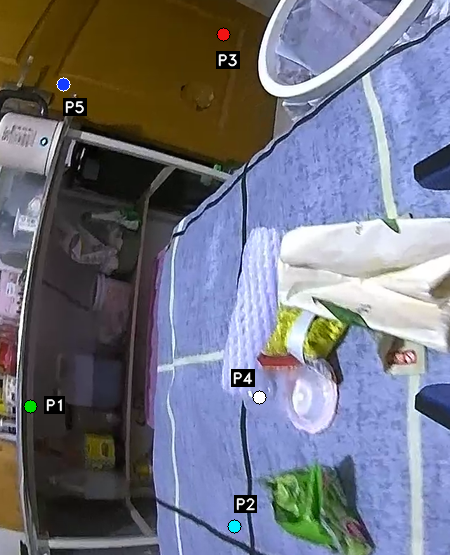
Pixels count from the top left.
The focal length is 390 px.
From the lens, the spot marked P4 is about 26.2 cm away.
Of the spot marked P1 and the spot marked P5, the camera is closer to the spot marked P1.
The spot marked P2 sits 28.0 cm from the camera.
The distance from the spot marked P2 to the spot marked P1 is 75.8 cm.
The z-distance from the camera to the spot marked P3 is 134.3 cm.
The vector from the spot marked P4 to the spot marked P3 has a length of 150.2 cm.
